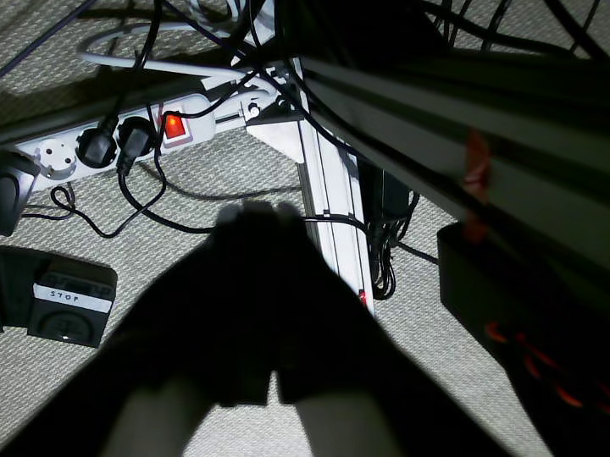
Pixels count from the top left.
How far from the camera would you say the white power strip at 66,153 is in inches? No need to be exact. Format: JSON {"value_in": 17}
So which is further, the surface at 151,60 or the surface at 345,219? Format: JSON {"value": "surface at 345,219"}
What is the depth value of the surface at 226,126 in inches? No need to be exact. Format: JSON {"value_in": 19}
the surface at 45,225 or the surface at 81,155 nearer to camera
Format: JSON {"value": "surface at 81,155"}
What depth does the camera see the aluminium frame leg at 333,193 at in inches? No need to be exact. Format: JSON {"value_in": 20}
